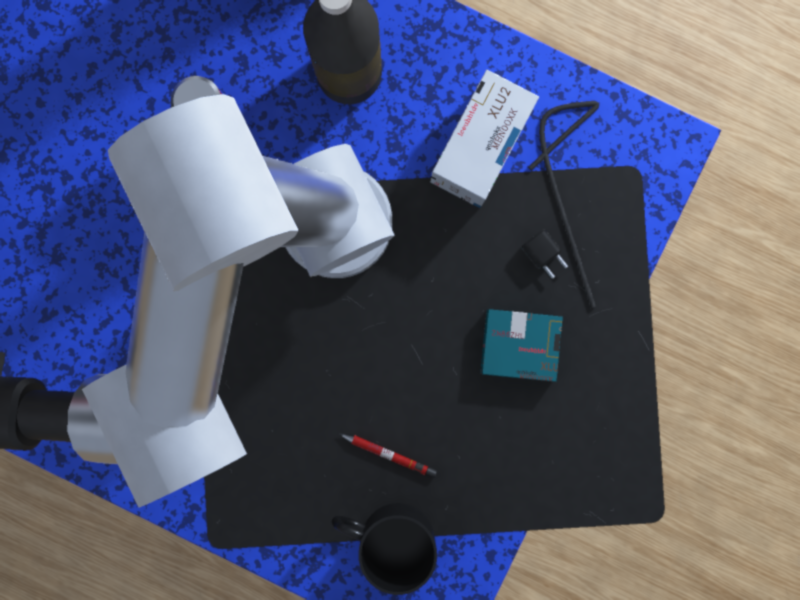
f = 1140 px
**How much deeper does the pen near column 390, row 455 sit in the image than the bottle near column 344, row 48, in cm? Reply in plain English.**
Taking the bottle near column 344, row 48 as the reference, the pen near column 390, row 455 is farther away by 18.5 cm.

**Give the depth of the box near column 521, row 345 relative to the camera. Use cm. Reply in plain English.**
The distance between the lens and the box near column 521, row 345 is 128.2 cm.

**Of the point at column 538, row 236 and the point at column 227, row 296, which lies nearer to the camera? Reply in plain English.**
In the depth comparison of the point at column 538, row 236 and the point at column 227, row 296, the closer one is the point at column 227, row 296.

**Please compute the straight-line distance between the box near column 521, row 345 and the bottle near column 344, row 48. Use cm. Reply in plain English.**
The vector from the box near column 521, row 345 to the bottle near column 344, row 48 has a length of 39.1 cm.

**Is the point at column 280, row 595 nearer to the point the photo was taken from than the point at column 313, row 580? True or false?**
False

